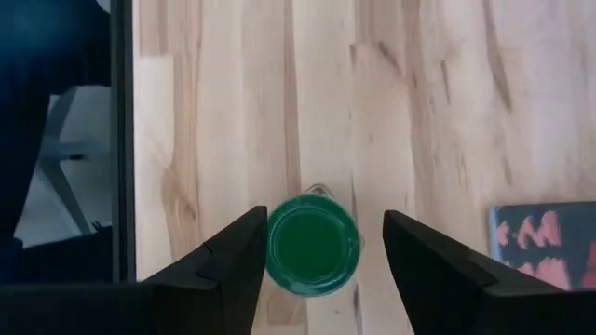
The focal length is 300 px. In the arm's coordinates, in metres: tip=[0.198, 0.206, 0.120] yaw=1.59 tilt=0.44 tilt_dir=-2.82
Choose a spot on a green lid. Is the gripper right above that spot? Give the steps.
Green lid: pixel (312, 244)
Spot straight below the gripper: (331, 214)
Gap right in the picture ≈ -0.008 m
Gap up in the picture ≈ -0.013 m
Picture right, in the arm's axes = (cos(yaw), sin(yaw)) = (cos(1.59), sin(1.59)) = (-0.019, 1.000)
Picture up, in the arm's axes = (-sin(yaw), cos(yaw)) = (-1.000, -0.019)
Move = gap right × picture right + gap up × picture up = -0.008 × (-0.019, 1.000) + (-0.013) × (-1.000, -0.019) = (0.013, -0.008) m
New position = tip + move = (0.198, 0.206) + (0.013, -0.008) = (0.211, 0.198) m
Distance to move = √(0.013² + (-0.008)²) = 0.015 m
Lined up (within 0.02 m)? 0.015 < 0.02, so yes
